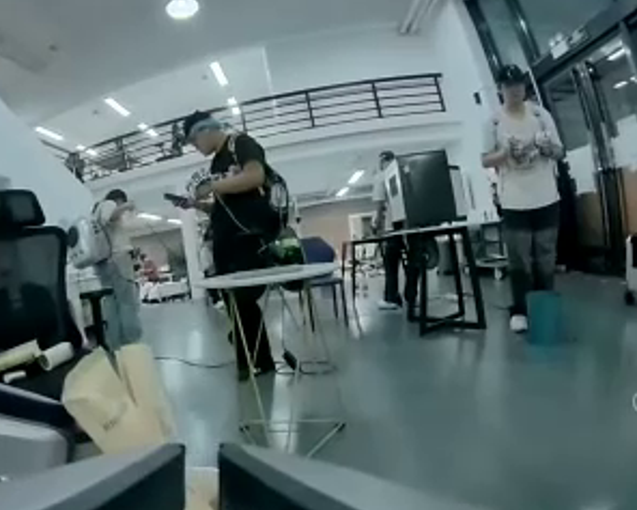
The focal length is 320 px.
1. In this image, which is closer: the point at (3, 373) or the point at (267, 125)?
The point at (3, 373) is nearer the lens.
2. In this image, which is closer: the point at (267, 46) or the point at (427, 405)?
The point at (427, 405) is nearer the lens.
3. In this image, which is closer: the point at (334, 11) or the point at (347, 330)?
The point at (347, 330) is nearer the lens.
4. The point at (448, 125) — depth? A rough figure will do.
20 feet or so.
